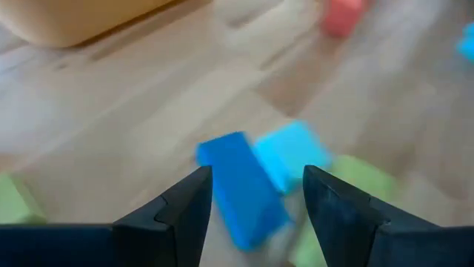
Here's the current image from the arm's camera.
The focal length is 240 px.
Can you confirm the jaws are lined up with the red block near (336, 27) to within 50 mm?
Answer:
no
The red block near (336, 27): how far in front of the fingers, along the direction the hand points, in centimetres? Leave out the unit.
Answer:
15.9
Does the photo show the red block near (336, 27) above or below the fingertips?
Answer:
above
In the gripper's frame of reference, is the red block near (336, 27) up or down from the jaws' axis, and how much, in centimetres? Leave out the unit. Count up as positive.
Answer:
7.5
